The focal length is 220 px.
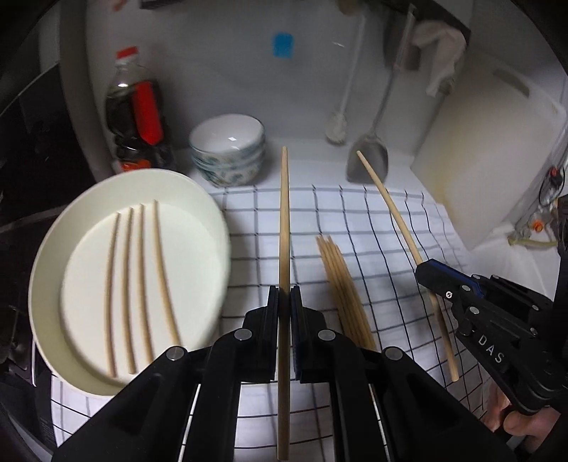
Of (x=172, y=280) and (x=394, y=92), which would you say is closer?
(x=172, y=280)

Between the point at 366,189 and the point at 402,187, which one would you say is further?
the point at 402,187

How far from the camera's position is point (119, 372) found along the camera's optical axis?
0.148 metres

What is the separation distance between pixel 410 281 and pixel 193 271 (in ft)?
0.994

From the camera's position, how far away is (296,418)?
6.70 inches

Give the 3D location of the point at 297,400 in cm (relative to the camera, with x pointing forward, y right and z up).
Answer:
(18.4, 1.5, -17.2)

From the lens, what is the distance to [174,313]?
0.203 metres

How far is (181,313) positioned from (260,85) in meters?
0.362

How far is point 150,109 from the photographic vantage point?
0.215 m

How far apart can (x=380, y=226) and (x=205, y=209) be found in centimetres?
27.5

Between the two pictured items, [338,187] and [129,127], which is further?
[338,187]

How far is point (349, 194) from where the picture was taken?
0.353 meters

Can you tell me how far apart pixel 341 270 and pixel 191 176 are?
1.014 ft

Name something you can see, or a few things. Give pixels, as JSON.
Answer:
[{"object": "white plate", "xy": [46, 284]}, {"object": "checked cloth", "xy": [391, 220]}]

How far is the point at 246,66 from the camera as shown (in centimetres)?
27.4

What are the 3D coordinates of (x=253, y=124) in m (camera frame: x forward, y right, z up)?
(0.313, -0.048, 0.181)

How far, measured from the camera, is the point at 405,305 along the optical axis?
26.4 centimetres

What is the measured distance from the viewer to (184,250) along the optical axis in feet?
0.825
